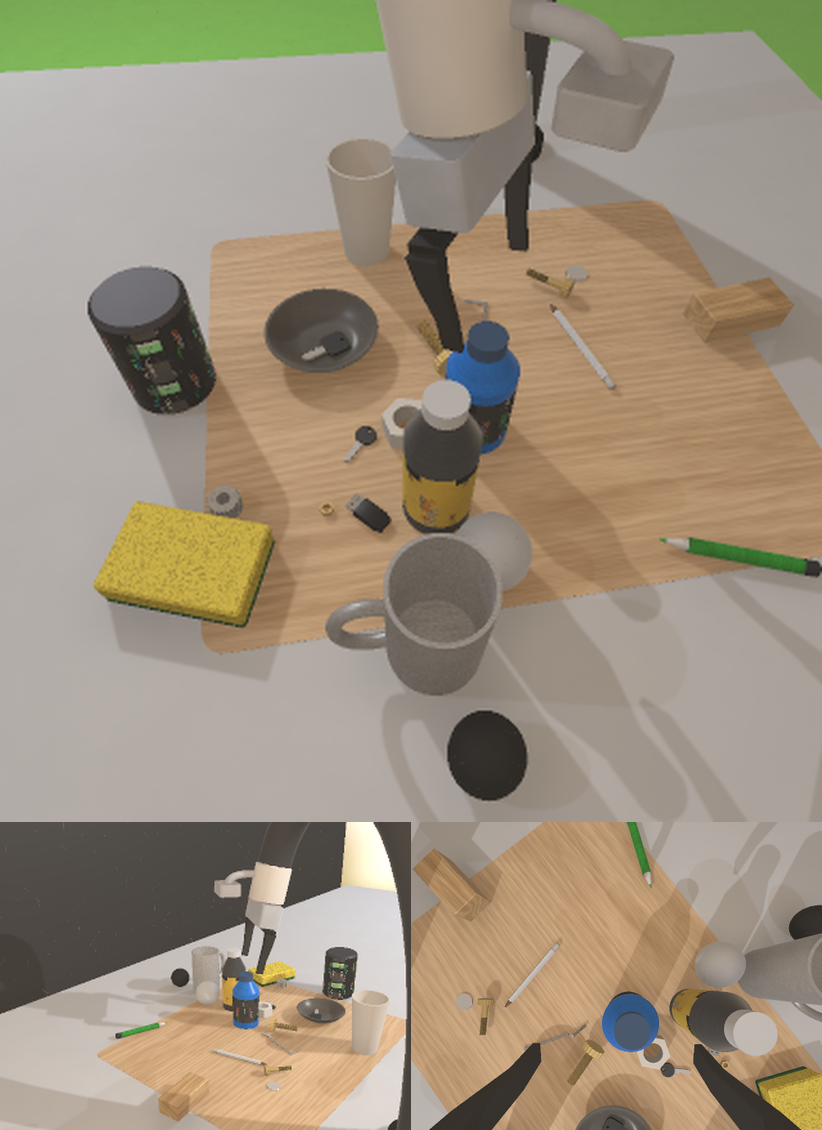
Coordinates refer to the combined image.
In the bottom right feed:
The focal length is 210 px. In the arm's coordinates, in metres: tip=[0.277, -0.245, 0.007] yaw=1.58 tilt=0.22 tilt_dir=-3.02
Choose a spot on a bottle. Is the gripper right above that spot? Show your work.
Bottle: at (630, 1023)
Spot straight below the gripper: (617, 1042)
Offset right in the picture ≈ 0.010 m
Offset up in the picture ≈ 0.015 m
Picture right, in the arm's axes = (cos(yaw), sin(yaw)) = (cos(1.58), sin(1.58)) = (-0.009, 1.000)
Picture up, in the arm's axes = (-sin(yaw), cos(yaw)) = (-1.000, -0.009)
Move = offset right × picture right + offset up × picture up = 0.010 × (-0.009, 1.000) + 0.015 × (-1.000, -0.009) = (-0.015, 0.010) m
New position = tip + move = (0.277, -0.245) + (-0.015, 0.010) = (0.262, -0.235) m
Distance to move = √((-0.015)² + 0.010²) = 0.018 m
Lined up (within 0.02 m)? 0.018 < 0.02, so yes
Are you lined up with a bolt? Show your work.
Bolt: at (591, 1051)
Spot straight below the gripper: (617, 1042)
Offset right in the picture ≈ -0.034 m
Offset up in the picture ≈ -0.038 m
Picture right, in the arm's axes = (cos(yaw), sin(yaw)) = (cos(1.58), sin(1.58)) = (-0.009, 1.000)
Picture up, in the arm's axes = (-sin(yaw), cos(yaw)) = (-1.000, -0.009)
Move = offset right × picture right + offset up × picture up = -0.034 × (-0.009, 1.000) + (-0.038) × (-1.000, -0.009) = (0.038, -0.034) m
New position = tip + move = (0.277, -0.245) + (0.038, -0.034) = (0.315, -0.279) m
Distance to move = √(0.038² + (-0.034)²) = 0.051 m
Lined up (within 0.02 m)? 0.051 ≥ 0.02, so no
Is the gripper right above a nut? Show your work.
Nut: at (656, 1058)
Spot straight below the gripper: (617, 1042)
Offset right in the picture ≈ 0.050 m
Offset up in the picture ≈ -0.051 m
Picture right, in the arm's axes = (cos(yaw), sin(yaw)) = (cos(1.58), sin(1.58)) = (-0.009, 1.000)
Picture up, in the arm's axes = (-sin(yaw), cos(yaw)) = (-1.000, -0.009)
Move = offset right × picture right + offset up × picture up = 0.050 × (-0.009, 1.000) + (-0.051) × (-1.000, -0.009) = (0.051, 0.050) m
New position = tip + move = (0.277, -0.245) + (0.051, 0.050) = (0.328, -0.195) m
Distance to move = √(0.051² + 0.050²) = 0.071 m
Lined up (within 0.02 m)? 0.071 ≥ 0.02, so no
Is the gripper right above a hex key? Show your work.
Hex key: at (550, 1040)
Spot straight below the gripper: (617, 1042)
Offset right in the picture ≈ -0.095 m
Offset up in the picture ≈ -0.032 m
Picture right, in the arm's axes = (cos(yaw), sin(yaw)) = (cos(1.58), sin(1.58)) = (-0.009, 1.000)
Picture up, in the arm's axes = (-sin(yaw), cos(yaw)) = (-1.000, -0.009)
Move = offset right × picture right + offset up × picture up = -0.095 × (-0.009, 1.000) + (-0.032) × (-1.000, -0.009) = (0.033, -0.095) m
New position = tip + move = (0.277, -0.245) + (0.033, -0.095) = (0.310, -0.340) m
Distance to move = √(0.033² + (-0.095)²) = 0.101 m
Lined up (within 0.02 m)? 0.101 ≥ 0.02, so no
